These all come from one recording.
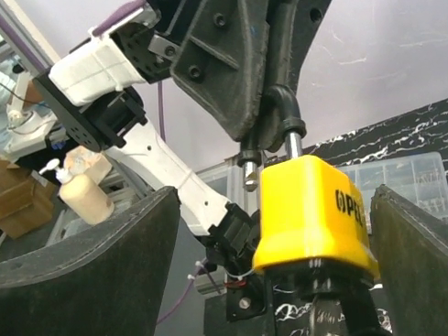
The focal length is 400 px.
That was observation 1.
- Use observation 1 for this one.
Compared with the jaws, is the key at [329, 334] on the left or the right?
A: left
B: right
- B
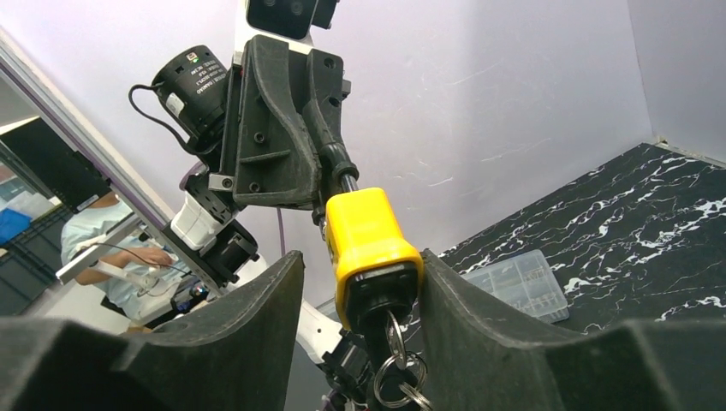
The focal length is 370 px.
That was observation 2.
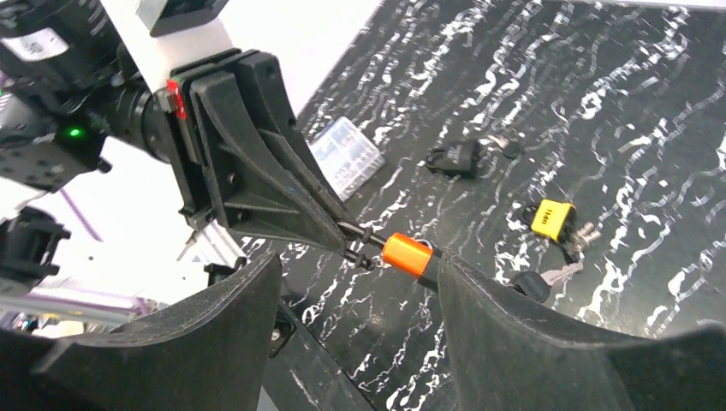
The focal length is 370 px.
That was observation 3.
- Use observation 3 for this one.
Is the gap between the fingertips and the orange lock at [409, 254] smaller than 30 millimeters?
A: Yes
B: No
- B
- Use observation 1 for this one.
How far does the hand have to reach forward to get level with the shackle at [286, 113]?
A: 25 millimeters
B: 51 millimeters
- A
